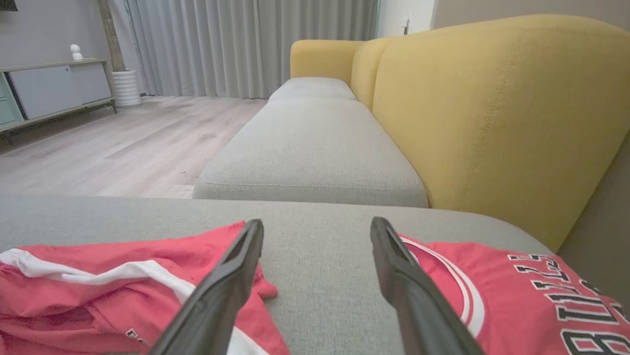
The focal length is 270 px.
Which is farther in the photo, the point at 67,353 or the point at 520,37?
the point at 520,37

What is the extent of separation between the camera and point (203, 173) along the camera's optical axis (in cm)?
63.8

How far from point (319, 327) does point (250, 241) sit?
173mm

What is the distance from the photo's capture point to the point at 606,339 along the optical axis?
198 millimetres

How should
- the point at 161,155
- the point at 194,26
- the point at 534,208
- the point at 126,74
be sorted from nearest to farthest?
the point at 534,208, the point at 161,155, the point at 126,74, the point at 194,26

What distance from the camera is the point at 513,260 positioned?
0.287 metres

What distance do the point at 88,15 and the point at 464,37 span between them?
11.605ft

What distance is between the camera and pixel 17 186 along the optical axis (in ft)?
4.128

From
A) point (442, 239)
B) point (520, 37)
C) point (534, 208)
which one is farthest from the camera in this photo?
point (534, 208)

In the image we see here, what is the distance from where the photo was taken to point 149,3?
3.228 metres

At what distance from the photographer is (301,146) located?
72.3 centimetres

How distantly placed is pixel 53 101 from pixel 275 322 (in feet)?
8.854

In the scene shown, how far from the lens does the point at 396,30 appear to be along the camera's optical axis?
7.659ft

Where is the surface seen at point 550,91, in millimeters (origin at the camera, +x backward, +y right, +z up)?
(-456, 399, 145)

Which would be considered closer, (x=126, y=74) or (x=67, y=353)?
(x=67, y=353)

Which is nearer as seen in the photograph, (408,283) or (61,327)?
(408,283)

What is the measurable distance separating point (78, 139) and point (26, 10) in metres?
1.199

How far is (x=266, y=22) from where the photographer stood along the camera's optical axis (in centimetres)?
328.8

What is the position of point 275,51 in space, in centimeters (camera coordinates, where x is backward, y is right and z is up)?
(-340.1, -47.8, 152.5)

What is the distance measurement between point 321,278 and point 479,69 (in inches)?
19.65

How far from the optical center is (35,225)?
13.90 inches

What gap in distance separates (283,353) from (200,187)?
1.590 ft

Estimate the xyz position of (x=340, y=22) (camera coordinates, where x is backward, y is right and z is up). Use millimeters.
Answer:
(-3288, 299, 1798)
